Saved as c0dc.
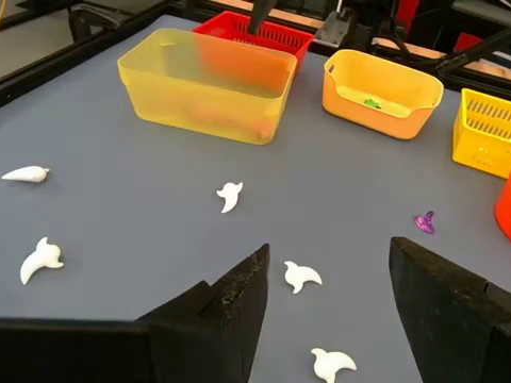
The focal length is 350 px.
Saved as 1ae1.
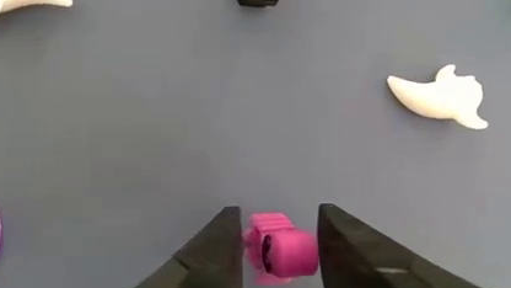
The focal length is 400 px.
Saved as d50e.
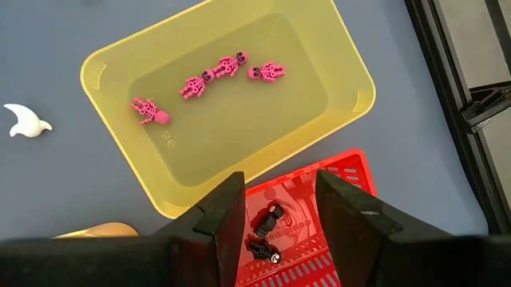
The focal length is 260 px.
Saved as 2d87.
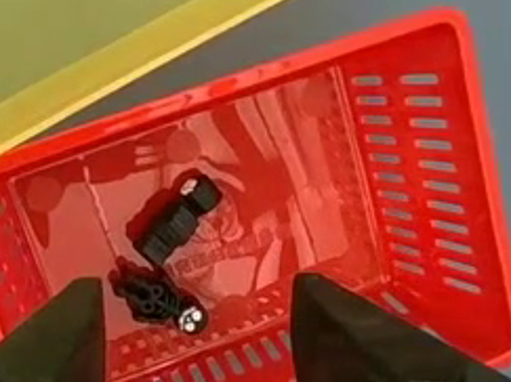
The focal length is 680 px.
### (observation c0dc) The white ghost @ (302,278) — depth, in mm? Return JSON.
{"result_mm": 278}

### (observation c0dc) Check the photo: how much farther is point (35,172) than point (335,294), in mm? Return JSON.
{"result_mm": 58}

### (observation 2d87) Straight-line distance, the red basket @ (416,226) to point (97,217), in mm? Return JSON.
{"result_mm": 110}

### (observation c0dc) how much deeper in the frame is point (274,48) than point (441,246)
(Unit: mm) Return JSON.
{"result_mm": 234}

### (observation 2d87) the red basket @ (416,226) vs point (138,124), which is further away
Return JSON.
{"result": "red basket @ (416,226)"}

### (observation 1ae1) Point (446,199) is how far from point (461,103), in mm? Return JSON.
{"result_mm": 34}

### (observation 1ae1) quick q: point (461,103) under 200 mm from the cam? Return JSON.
{"result": true}

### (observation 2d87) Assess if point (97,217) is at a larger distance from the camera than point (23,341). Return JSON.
{"result": true}

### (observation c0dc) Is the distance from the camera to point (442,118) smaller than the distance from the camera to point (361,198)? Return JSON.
{"result": false}

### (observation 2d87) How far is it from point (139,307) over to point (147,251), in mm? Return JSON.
{"result_mm": 22}

